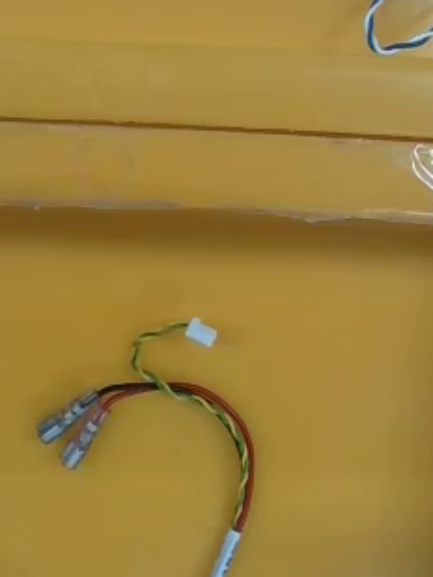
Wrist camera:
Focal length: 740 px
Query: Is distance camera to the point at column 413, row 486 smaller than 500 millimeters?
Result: yes
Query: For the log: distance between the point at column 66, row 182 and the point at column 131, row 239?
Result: 68 millimeters
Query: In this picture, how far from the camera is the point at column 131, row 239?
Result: 217 millimeters
